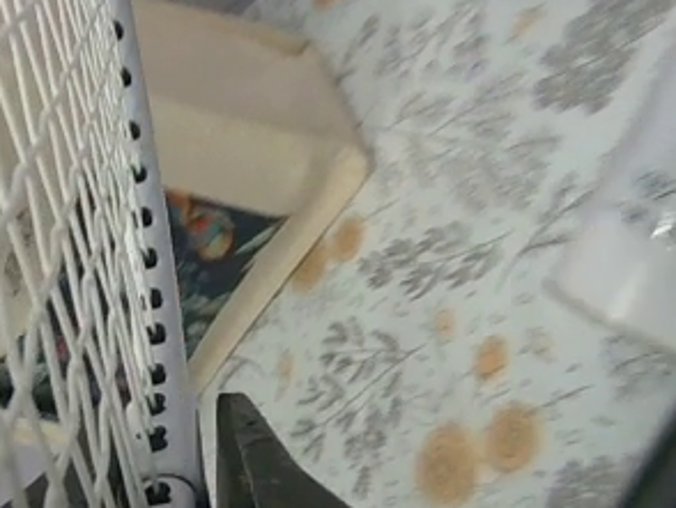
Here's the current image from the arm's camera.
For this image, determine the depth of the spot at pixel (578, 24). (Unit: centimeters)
43.3 cm
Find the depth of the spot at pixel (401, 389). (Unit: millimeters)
471 mm
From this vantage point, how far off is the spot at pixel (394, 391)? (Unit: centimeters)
47.6 cm
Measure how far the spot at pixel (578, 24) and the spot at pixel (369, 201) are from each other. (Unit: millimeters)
155 mm
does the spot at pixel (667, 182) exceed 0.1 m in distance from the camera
yes
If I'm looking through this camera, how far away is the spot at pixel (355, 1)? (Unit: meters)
0.602 m
